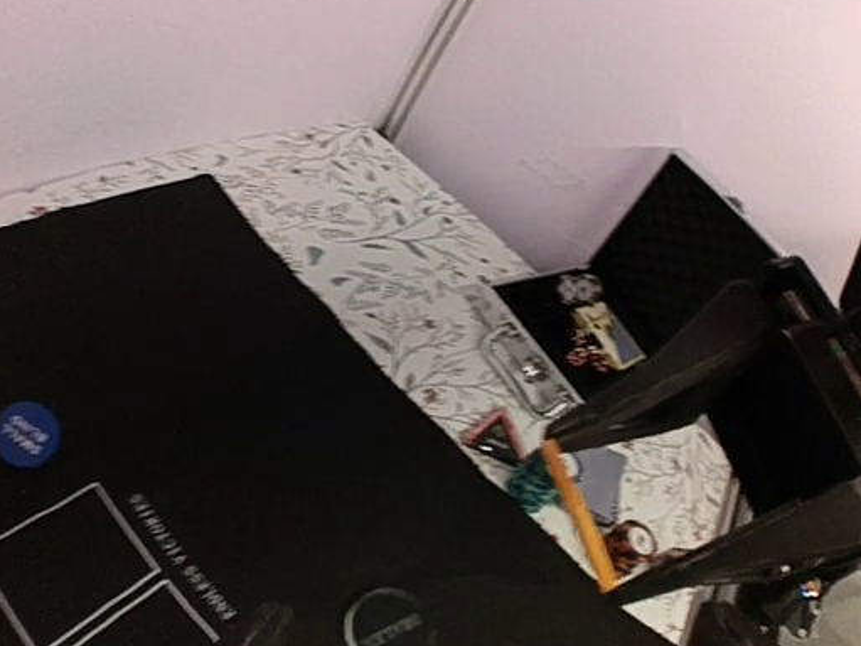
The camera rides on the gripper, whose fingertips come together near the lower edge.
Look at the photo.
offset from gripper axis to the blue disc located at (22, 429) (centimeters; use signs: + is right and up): [-30.0, -8.1]
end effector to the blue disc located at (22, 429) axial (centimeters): 16.6
